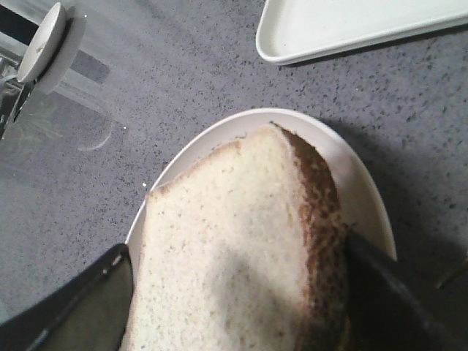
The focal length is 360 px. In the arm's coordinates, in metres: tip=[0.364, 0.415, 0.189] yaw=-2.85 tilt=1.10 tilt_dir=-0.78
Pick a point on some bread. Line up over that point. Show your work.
Bread: at (243, 272)
Spot straight below the gripper: (246, 267)
Error right in the picture ≈ -0.002 m
Error up in the picture ≈ -0.001 m
Picture right, in the arm's axes = (cos(yaw), sin(yaw)) = (cos(-2.85), sin(-2.85)) = (-0.958, -0.287)
Picture up, in the arm's axes = (-sin(yaw), cos(yaw)) = (0.287, -0.958)
Move = error right · picture right + error up · picture up = -0.002 · (-0.958, -0.287) + (-0.001) · (0.287, -0.958) = (0.002, 0.002) m
Target = tip + move = (0.364, 0.415) + (0.002, 0.002) = (0.366, 0.417) m
Length of the move = √(0.002² + 0.002²) = 0.003 m
Already lined up (within 0.02 m)? 0.003 < 0.02, so yes
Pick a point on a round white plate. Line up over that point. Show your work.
Round white plate: at (364, 213)
Spot straight below the gripper: (246, 267)
Error right in the picture ≈ 0.027 m
Error up in the picture ≈ 0.022 m
Picture right, in the arm's axes = (cos(yaw), sin(yaw)) = (cos(-2.85), sin(-2.85)) = (-0.958, -0.287)
Picture up, in the arm's axes = (-sin(yaw), cos(yaw)) = (0.287, -0.958)
Move = error right · picture right + error up · picture up = 0.027 · (-0.958, -0.287) + 0.022 · (0.287, -0.958) = (-0.020, -0.029) m
Target = tip + move = (0.364, 0.415) + (-0.020, -0.029) = (0.344, 0.386) m
Length of the move = √((-0.020)² + (-0.029)²) = 0.035 m
Already lined up (within 0.02 m)? 0.035 ≥ 0.02, so no
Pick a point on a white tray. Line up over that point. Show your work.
White tray: at (297, 31)
Spot straight below the gripper: (246, 267)
Error right in the picture ≈ -0.001 m
Error up in the picture ≈ 0.173 m
Picture right, in the arm's axes = (cos(yaw), sin(yaw)) = (cos(-2.85), sin(-2.85)) = (-0.958, -0.287)
Picture up, in the arm's axes = (-sin(yaw), cos(yaw)) = (0.287, -0.958)
Move = error right · picture right + error up · picture up = -0.001 · (-0.958, -0.287) + 0.173 · (0.287, -0.958) = (0.051, -0.165) m
Target = tip + move = (0.364, 0.415) + (0.051, -0.165) = (0.415, 0.250) m
Length of the move = √(0.051² + (-0.165)²) = 0.173 m
Already lined up (within 0.02 m)? 0.173 ≥ 0.02, so no
